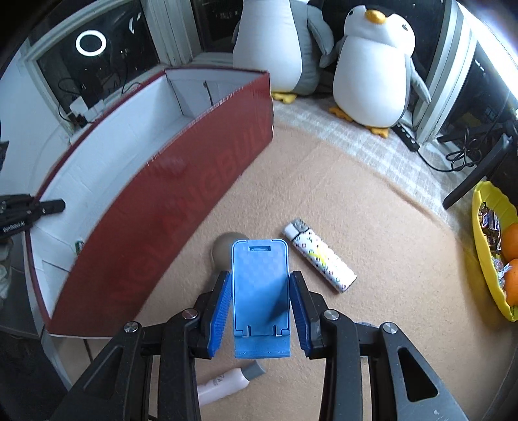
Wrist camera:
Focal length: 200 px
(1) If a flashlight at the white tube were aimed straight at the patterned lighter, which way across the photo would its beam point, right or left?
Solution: right
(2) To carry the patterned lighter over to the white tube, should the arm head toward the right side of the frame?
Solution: no
